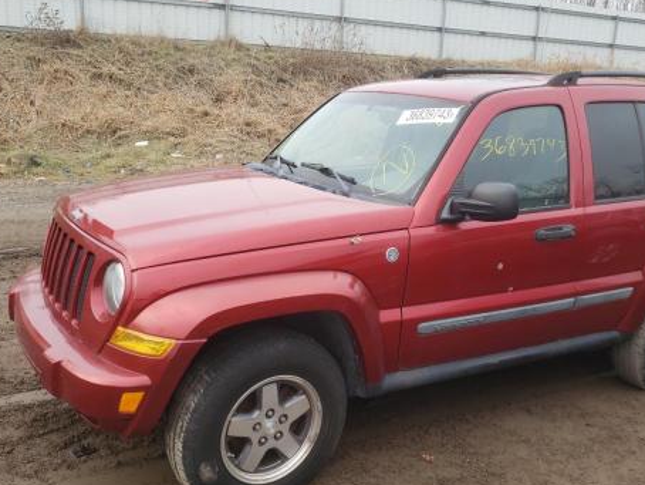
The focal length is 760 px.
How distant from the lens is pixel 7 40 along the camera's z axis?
1525 cm

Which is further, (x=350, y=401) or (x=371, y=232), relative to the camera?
(x=350, y=401)

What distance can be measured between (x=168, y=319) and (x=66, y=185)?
8.17 meters

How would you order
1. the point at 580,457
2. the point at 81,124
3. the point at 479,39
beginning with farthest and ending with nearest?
the point at 479,39
the point at 81,124
the point at 580,457

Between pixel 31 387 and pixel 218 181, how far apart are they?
1669 mm

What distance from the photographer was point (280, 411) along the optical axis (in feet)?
10.9

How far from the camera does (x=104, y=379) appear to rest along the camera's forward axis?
296cm

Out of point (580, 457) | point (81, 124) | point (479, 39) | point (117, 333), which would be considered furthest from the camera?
point (479, 39)

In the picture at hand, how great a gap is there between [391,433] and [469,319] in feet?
2.78

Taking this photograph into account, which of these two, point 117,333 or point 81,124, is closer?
point 117,333

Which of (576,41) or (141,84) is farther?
(576,41)

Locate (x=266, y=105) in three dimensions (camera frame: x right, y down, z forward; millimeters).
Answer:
(-1100, -2688, 15227)

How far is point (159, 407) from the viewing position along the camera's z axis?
3.05 m

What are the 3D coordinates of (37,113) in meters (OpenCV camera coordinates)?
(-4.77, -2.16, 13.15)

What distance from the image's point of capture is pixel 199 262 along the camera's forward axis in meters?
3.04

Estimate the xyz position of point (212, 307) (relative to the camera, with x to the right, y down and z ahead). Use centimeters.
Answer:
(-43, 26, 300)

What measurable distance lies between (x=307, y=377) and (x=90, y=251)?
3.51 ft

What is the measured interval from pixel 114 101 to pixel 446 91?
11.1 m

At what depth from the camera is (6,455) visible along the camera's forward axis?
374cm

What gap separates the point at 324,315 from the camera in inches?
134

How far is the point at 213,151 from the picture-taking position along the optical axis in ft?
41.5

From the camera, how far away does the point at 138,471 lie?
365cm

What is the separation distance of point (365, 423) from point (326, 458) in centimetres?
76
